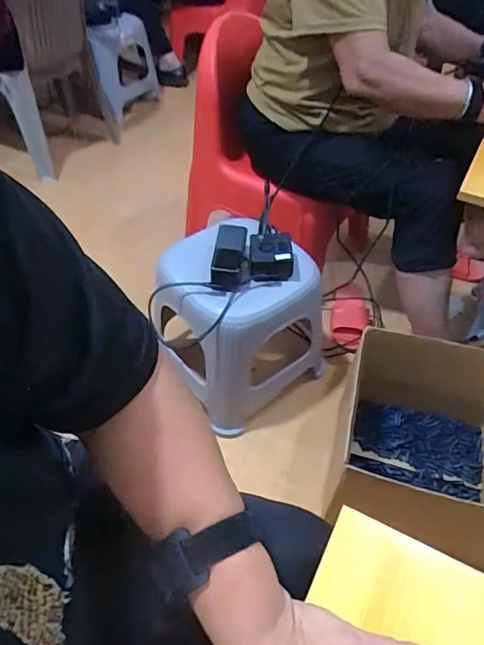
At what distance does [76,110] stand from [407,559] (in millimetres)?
1885

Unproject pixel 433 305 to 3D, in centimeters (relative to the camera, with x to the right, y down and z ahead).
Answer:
(41.4, -3.8, 106.4)

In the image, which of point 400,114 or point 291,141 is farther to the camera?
point 291,141

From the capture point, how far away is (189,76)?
2125 millimetres

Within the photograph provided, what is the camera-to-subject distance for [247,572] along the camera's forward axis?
31.8cm

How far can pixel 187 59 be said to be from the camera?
2012mm

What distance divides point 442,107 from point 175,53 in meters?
1.590

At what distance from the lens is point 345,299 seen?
1229mm

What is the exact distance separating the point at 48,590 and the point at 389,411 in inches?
32.65

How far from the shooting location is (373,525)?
0.399m

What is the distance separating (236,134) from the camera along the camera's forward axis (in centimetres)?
119.4

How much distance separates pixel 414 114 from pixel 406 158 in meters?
0.105

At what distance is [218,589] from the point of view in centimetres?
31.1

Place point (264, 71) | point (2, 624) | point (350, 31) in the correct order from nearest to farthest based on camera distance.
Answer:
point (2, 624)
point (350, 31)
point (264, 71)

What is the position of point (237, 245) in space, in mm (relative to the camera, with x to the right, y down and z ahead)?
(-8, -141, 904)

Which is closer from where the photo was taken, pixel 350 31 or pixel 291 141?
pixel 350 31

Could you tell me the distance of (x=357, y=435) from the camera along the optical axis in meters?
0.984

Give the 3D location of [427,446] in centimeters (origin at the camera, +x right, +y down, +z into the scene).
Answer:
(36.5, 24.4, 96.7)

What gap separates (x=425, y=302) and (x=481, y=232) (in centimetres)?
47.5

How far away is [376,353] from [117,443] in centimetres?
69.9

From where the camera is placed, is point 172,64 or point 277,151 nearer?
point 277,151

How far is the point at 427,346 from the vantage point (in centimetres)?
88.9

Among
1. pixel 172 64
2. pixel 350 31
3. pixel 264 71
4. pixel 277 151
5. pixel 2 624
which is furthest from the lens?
pixel 172 64
